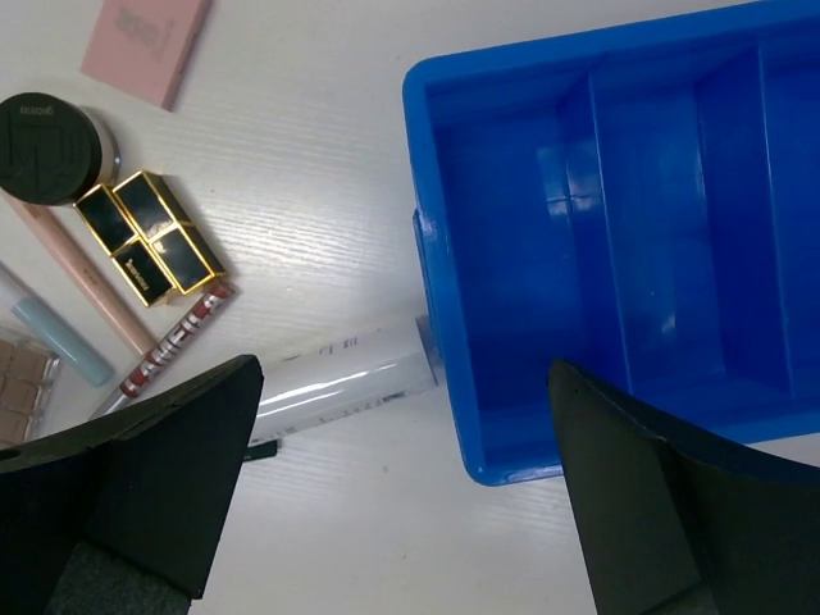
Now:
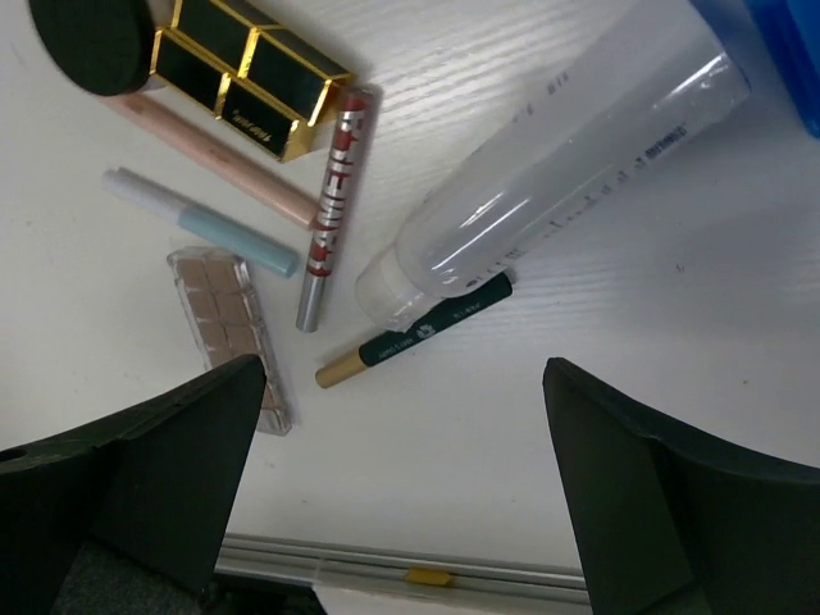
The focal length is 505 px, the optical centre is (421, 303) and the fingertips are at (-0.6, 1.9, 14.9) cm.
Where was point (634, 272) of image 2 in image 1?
[359, 464]
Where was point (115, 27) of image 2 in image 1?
[65, 167]
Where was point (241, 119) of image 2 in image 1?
[131, 267]
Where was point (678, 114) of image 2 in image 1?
[404, 385]
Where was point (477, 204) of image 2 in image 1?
[280, 391]
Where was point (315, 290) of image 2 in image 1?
[118, 405]
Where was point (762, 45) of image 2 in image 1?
[444, 372]
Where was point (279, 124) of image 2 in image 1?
[161, 284]
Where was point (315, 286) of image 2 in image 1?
[120, 402]
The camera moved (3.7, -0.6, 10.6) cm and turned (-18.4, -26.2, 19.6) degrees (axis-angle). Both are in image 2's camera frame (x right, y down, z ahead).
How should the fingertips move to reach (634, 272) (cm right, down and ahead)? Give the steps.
In image 1: (359, 464)
Lens distortion: small, but the parallax is too slight for a reliable depth
Depth ≈ 21.4 cm
Right of the camera = (x - centre x) * depth / focal length = (634 - 421) * 21.4 / 505 = 9.0 cm
Down from the camera = (y - centre y) * depth / focal length = (272 - 303) * 21.4 / 505 = -1.3 cm
From the fingertips = (right, down, depth) - fingertips = (9.0, -1.3, 21.4) - (-0.6, 1.9, 14.9) = (9.6, -3.2, 6.5) cm
Between the fingers? no
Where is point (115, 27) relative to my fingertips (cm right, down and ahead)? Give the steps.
In image 1: (65, 167)
Lens distortion: small
Without the rotation = (65, 167) rotated by (18.4, 26.2, -19.6) degrees = (275, 106)
Shift in x = 275 - 115 = 160 px
Pixels from centre = 275 - 421 = -146 px
Depth = (focal length * move right - pixels from centre * move ahead) / shift = (505 * 3.7 - (-146) * 10.6) / 160 = (1868.5 - (-1547.6)) / 160 = 3416.1 / 160 = 21.4 cm
Right of the camera ≈ -13.2 cm
Down from the camera ≈ -11.9 cm
From the fingertips = (right, down, depth) - fingertips = (-13.2, -11.9, 21.4) - (-0.6, 1.9, 14.9) = (-12.6, -13.8, 6.5) cm
Between the fingers? no
